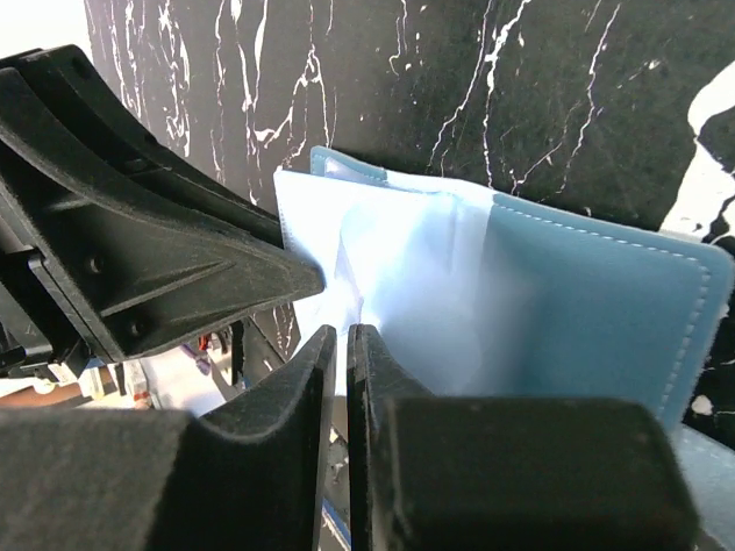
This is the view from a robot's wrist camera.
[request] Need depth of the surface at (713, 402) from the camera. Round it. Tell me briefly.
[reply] Looking through the camera, the surface at (713, 402) is about 10 cm away.
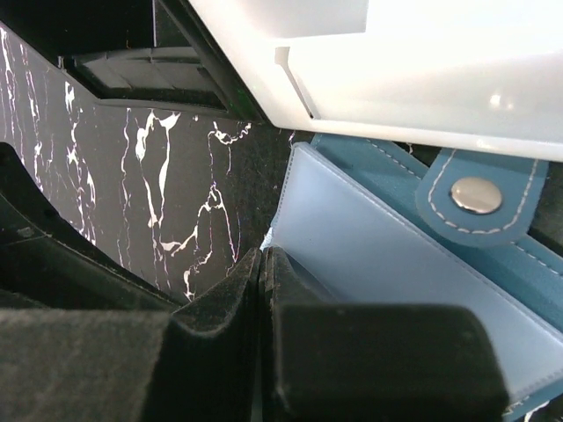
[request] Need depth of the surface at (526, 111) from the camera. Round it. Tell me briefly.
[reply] Looking through the camera, the surface at (526, 111) is about 6 cm away.
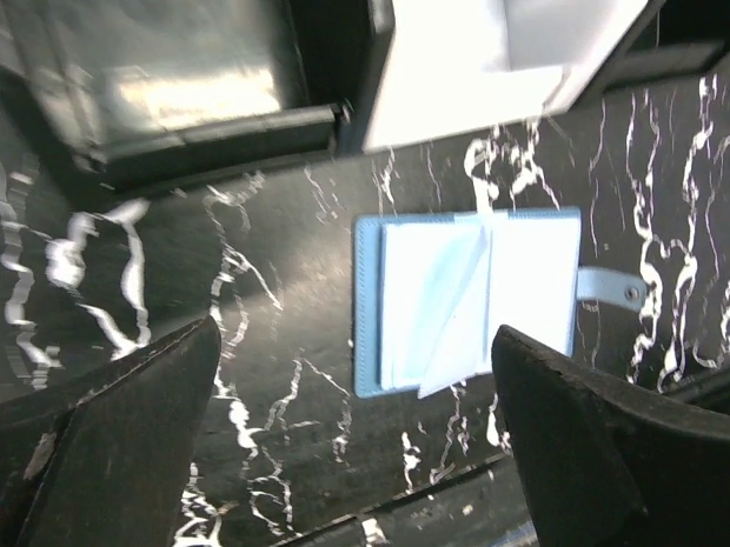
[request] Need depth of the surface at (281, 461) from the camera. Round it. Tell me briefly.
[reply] Looking through the camera, the surface at (281, 461) is about 26 cm away.
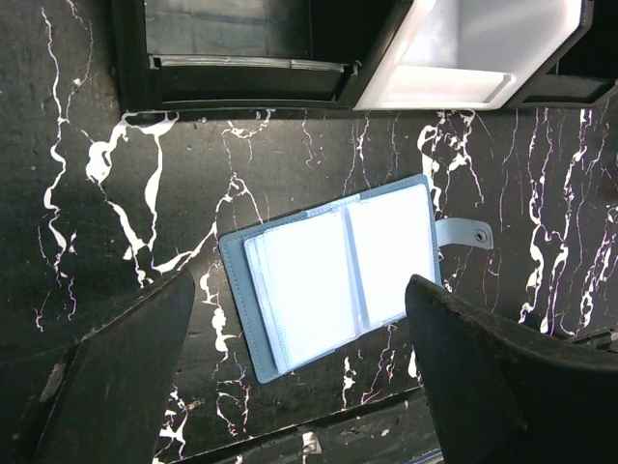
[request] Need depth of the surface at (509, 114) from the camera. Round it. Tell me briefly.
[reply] Looking through the camera, the surface at (509, 114) is about 31 cm away.
